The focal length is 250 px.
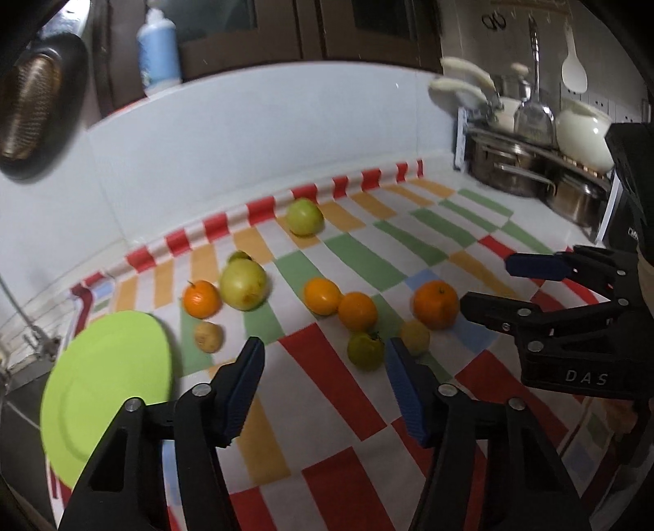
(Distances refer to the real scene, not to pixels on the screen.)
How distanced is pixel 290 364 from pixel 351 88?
1.395 ft

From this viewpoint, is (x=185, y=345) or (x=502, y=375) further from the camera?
(x=185, y=345)

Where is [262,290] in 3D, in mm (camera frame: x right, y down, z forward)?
(-58, 12, 232)

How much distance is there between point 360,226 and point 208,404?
311 millimetres

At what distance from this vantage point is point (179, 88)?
22.6 cm

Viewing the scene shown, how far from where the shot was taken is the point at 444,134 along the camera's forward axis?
48.3 cm

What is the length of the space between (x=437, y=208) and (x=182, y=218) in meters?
0.409

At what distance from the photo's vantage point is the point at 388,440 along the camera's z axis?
13.7cm

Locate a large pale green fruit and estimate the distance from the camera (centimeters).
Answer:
(243, 284), 22.1 centimeters

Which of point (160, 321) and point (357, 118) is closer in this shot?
point (160, 321)

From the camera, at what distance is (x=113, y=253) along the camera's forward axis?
29.6 cm

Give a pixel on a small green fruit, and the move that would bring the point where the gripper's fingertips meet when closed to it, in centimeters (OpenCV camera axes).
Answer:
(365,350), offset (3.0, 1.7, 4.2)

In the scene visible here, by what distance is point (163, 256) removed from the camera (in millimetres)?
332

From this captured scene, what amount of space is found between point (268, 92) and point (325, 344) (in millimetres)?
349

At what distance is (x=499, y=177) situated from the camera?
1.361 ft

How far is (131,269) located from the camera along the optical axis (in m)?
0.311

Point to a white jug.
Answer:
(582, 135)

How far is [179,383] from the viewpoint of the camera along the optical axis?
0.180m

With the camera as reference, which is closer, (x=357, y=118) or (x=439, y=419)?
(x=439, y=419)

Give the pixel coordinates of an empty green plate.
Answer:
(102, 387)

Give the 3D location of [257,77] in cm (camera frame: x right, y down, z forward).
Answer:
(-9.6, -28.9, 26.9)
